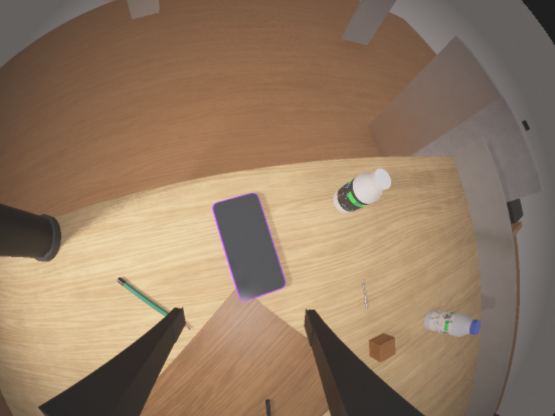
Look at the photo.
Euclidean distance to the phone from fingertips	0.208 meters
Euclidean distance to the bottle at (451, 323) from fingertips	0.447 meters
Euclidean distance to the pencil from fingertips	0.245 meters
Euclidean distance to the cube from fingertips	0.328 meters
